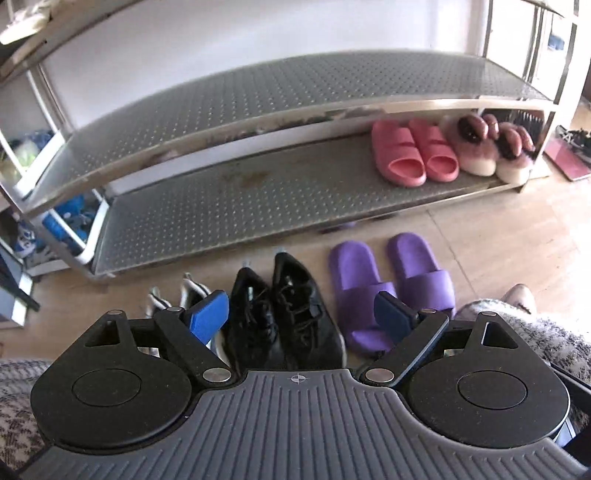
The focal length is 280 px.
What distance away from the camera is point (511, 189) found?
633mm

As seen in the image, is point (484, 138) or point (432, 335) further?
point (484, 138)

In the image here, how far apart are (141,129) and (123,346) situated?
460 mm

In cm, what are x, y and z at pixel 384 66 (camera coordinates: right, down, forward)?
(16.9, -33.6, 46.6)

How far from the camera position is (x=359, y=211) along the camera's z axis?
0.576 meters

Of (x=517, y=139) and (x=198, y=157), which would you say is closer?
(x=517, y=139)

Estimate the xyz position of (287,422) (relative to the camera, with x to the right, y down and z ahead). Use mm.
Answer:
(-3, 39, 46)

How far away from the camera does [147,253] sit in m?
0.566

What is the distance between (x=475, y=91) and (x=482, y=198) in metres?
0.335

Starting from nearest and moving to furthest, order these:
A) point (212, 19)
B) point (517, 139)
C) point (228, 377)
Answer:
point (228, 377) < point (212, 19) < point (517, 139)

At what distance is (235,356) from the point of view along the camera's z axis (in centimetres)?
41.6

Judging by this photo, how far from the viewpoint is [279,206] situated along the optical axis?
607 mm

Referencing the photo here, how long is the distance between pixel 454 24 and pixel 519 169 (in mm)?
433

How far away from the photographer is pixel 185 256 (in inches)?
21.84

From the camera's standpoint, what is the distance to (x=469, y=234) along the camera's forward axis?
563mm

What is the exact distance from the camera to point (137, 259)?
0.557 m

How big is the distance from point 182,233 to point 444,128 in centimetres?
70.5

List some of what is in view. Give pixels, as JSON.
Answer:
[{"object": "grey patterned sleeve", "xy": [536, 332]}]
